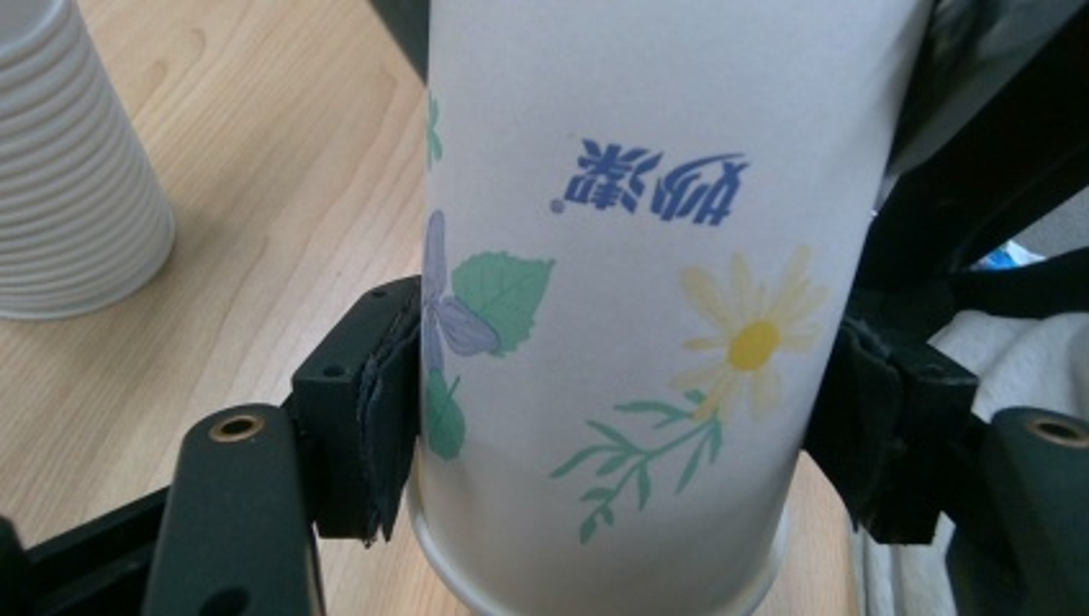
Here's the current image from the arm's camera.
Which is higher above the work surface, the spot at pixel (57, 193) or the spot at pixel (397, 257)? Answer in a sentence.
The spot at pixel (57, 193) is higher.
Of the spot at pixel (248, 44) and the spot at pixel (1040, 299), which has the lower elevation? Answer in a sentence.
The spot at pixel (248, 44) is lower.
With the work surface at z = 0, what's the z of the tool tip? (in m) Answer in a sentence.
The drop is 0.108 m.
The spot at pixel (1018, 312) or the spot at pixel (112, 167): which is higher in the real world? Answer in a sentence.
The spot at pixel (112, 167) is higher.
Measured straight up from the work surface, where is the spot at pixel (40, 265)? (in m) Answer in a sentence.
Its height is 0.029 m.
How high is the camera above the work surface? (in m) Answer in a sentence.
The camera is at 0.197 m.
